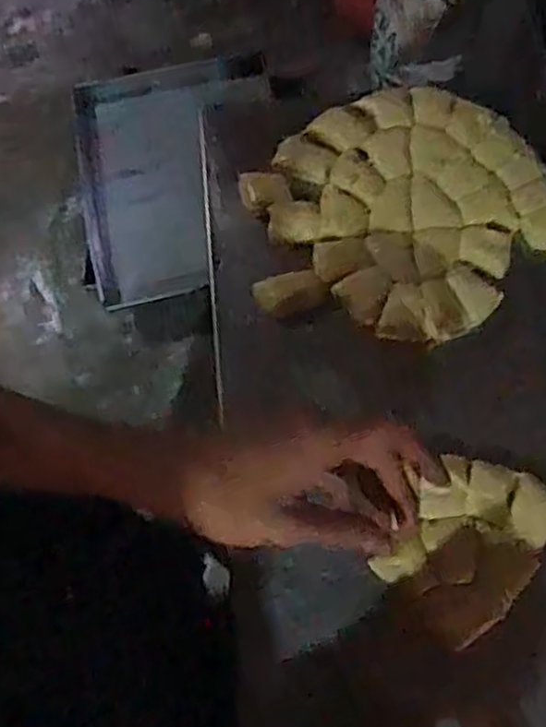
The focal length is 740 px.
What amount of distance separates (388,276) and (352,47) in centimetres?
126.6

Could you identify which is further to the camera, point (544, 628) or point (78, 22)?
point (78, 22)

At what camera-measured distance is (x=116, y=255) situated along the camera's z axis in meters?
1.513

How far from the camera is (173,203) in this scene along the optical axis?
1496mm

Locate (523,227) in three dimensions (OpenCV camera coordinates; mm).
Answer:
(185, -100, 526)

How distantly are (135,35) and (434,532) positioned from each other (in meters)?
1.513

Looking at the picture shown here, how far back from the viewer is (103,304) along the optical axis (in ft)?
4.708

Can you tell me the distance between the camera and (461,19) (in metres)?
1.097

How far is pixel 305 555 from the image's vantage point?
0.488 meters

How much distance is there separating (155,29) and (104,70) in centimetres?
15.6

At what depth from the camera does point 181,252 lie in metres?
1.507

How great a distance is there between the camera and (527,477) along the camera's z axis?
0.482m

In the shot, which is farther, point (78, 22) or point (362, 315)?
point (78, 22)

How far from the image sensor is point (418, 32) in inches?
45.05

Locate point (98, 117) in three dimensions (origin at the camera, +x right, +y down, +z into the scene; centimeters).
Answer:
(-34.6, -49.4, 149.8)

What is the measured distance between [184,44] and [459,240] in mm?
1369

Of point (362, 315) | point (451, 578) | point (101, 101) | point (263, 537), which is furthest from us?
point (101, 101)

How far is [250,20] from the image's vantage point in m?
1.675

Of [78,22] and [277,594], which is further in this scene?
[78,22]

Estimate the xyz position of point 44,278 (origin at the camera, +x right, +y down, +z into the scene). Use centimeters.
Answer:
(-45.1, -17.1, 151.1)

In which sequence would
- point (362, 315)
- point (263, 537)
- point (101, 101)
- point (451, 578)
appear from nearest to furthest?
point (263, 537) → point (451, 578) → point (362, 315) → point (101, 101)

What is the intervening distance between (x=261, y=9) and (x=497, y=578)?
61.28 inches

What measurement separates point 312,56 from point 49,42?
0.580 m
